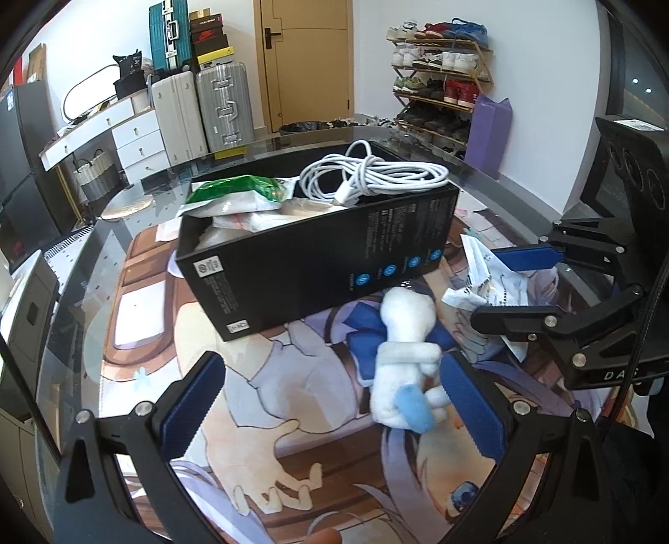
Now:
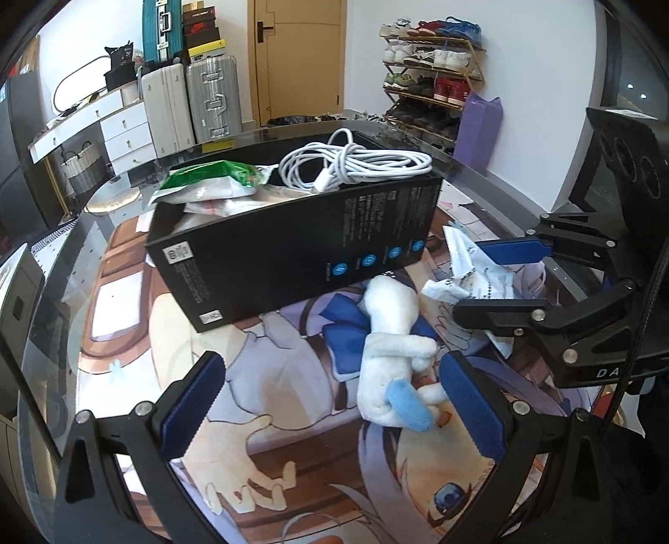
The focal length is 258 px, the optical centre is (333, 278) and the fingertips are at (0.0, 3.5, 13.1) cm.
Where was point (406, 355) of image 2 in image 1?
[415, 361]
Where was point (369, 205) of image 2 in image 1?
[390, 218]
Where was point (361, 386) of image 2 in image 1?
[374, 392]
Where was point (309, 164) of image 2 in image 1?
[328, 176]
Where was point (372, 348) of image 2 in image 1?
[383, 356]
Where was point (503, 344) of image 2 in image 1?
[517, 348]
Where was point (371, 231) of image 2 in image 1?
[392, 243]
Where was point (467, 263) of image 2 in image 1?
[484, 271]
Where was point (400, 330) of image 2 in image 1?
[413, 338]
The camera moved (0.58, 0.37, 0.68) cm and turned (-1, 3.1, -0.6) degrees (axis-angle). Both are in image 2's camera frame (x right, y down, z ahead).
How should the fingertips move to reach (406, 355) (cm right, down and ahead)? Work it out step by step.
In image 1: (415, 361)
Lens distortion: small
With the camera's turn undone = (415, 361) rotated by (1, -3.1, 0.6) degrees = (399, 356)
Disparity in x = 399 - 406 = -7 px, too small to triangulate
Depth by eye ~ 11.4 cm
Right of the camera ~ 3.5 cm
Down from the camera ~ 3.6 cm
Offset = (right, down, depth) - fingertips = (3.5, 3.6, 11.4) - (0.0, 3.5, 13.1) = (3.5, 0.1, -1.7) cm
Between the fingers? maybe
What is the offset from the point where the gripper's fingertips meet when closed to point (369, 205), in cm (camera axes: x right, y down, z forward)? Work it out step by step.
In image 1: (390, 218)
Lens distortion: small
With the camera's turn undone = (390, 218) rotated by (1, -3.1, 0.6) degrees = (376, 214)
Disparity in y = 214 - 205 = 9 px, too small to triangulate
Depth by eye ~ 13.7 cm
Right of the camera ~ 2.0 cm
Down from the camera ~ -4.0 cm
Offset = (right, down, depth) - fingertips = (2.0, -4.0, 13.7) - (0.0, 3.5, 13.1) = (2.0, -7.5, 0.6) cm
Between the fingers? no
